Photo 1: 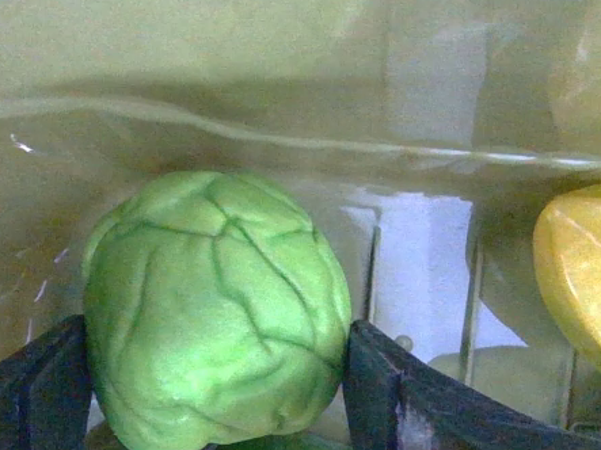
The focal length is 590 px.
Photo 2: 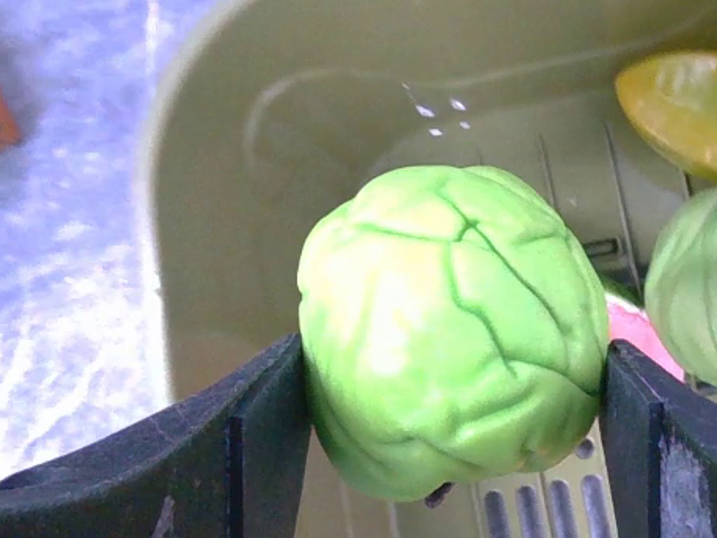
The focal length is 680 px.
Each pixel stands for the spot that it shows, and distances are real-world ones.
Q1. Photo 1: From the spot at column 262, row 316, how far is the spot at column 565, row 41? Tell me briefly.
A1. ~9.1cm

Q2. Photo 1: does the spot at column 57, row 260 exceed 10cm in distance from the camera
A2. Yes.

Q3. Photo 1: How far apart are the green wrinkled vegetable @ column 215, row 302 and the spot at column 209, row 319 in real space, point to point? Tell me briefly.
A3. Approximately 0.3cm.

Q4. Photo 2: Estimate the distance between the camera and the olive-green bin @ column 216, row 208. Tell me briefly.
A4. 24.9cm or so.

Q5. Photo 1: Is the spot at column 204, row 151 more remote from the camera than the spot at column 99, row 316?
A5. Yes.

